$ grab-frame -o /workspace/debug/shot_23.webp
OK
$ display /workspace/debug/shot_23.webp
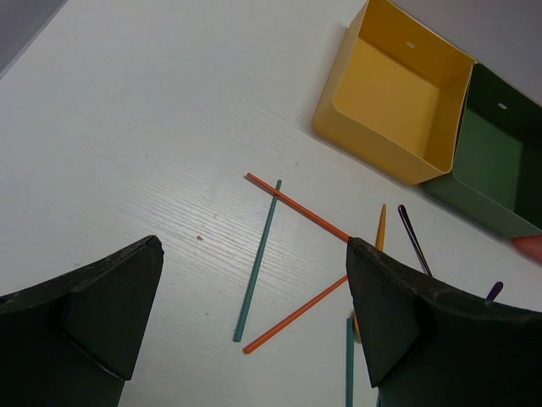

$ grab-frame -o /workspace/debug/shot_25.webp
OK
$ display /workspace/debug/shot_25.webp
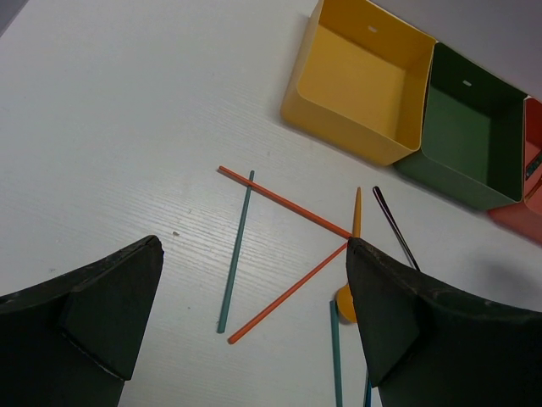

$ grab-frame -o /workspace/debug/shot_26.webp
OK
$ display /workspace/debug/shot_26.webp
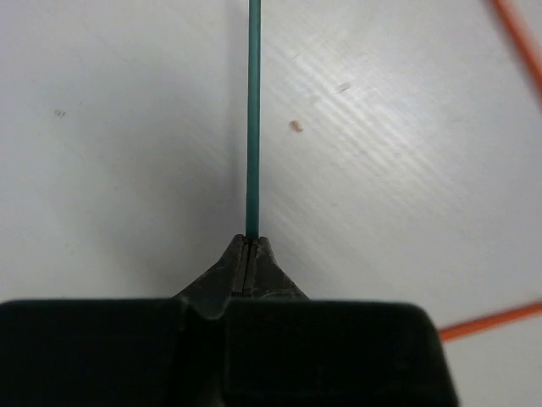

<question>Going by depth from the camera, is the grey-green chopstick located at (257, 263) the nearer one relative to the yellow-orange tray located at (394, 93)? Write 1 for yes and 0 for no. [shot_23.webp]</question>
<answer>1</answer>
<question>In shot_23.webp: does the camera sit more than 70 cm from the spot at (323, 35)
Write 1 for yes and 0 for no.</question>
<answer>0</answer>
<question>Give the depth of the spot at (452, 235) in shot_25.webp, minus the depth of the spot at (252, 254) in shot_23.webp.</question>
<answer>11.2 cm</answer>
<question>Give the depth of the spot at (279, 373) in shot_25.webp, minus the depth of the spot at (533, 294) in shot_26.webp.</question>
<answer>17.7 cm</answer>
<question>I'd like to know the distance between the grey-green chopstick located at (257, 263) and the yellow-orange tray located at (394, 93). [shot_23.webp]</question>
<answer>about 33.3 cm</answer>
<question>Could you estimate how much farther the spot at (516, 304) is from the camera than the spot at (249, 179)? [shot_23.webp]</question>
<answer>about 8.9 cm</answer>
